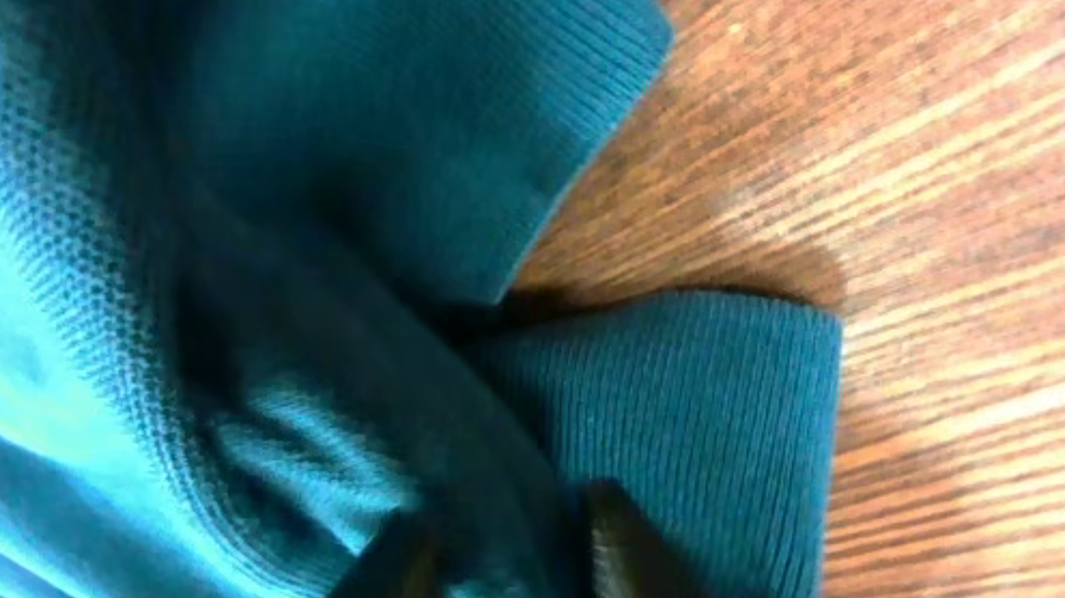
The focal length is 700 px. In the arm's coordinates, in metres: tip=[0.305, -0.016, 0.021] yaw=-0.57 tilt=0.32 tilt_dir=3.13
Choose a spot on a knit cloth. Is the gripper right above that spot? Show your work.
Knit cloth: at (244, 89)
Where the gripper would land: (529, 506)
Offset right in the picture ≈ -0.049 m
Offset up in the picture ≈ 0.045 m
Picture right, in the arm's axes = (cos(yaw), sin(yaw)) = (cos(-0.57), sin(-0.57)) = (0.842, -0.540)
Picture up, in the arm's axes = (-sin(yaw), cos(yaw)) = (0.540, 0.842)
Move = offset right × picture right + offset up × picture up = -0.049 × (0.842, -0.540) + 0.045 × (0.540, 0.842) = (-0.017, 0.064) m
Goal = tip + move = (0.305, -0.016) + (-0.017, 0.064) = (0.288, 0.048) m
Length of the move = √((-0.017)² + 0.064²) = 0.066 m
Lined up (within 0.02 m)? 0.066 ≥ 0.02, so no
